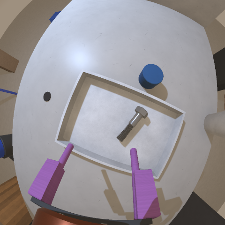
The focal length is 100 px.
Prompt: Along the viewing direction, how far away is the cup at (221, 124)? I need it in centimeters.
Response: 14.2 cm

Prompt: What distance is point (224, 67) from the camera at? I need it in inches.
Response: 27.5 in

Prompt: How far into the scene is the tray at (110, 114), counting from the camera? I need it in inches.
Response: 8.6 in

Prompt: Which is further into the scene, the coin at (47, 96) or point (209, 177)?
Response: point (209, 177)

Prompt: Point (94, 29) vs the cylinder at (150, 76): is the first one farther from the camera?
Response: yep

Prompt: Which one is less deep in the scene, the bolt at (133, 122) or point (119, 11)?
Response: the bolt at (133, 122)

